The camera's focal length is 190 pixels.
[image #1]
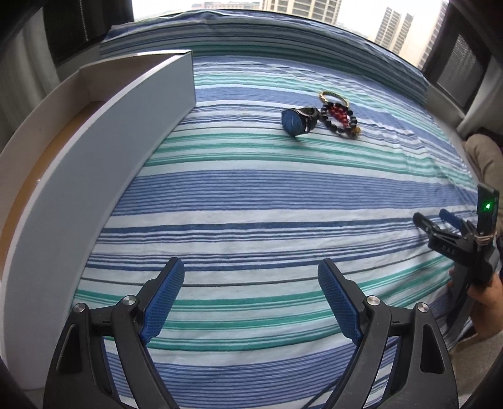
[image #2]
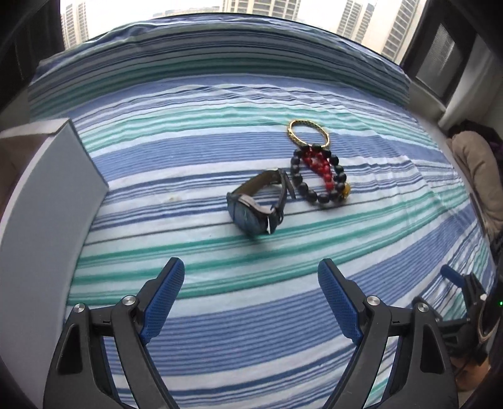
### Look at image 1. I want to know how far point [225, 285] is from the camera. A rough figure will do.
16 centimetres.

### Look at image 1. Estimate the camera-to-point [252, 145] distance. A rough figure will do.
24 centimetres.

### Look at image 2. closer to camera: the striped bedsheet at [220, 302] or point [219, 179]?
The striped bedsheet at [220, 302].

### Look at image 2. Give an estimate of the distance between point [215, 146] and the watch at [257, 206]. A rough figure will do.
12 centimetres.

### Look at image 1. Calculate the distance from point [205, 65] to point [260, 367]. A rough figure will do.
55 centimetres.

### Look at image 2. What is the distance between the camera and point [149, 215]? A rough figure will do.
17 centimetres.

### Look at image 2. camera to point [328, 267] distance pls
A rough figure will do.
10 centimetres.

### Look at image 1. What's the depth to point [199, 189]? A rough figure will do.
21 centimetres.

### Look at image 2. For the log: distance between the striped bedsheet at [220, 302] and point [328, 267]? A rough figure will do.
9 centimetres.

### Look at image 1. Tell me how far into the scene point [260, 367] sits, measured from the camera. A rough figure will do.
13 centimetres.

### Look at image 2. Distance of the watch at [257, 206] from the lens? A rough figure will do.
15 centimetres.

